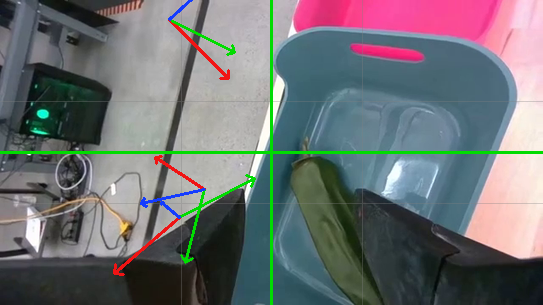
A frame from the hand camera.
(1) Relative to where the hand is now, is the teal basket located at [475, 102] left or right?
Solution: I'm going with right.
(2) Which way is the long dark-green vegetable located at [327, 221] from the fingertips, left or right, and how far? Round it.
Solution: Roughly 1 inch right.
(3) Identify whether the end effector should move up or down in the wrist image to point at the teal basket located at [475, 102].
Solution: Up from the camera's view.
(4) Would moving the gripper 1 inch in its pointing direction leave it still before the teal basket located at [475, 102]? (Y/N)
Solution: Y
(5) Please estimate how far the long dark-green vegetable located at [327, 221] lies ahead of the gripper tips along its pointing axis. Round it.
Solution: Estimated 3 inches.
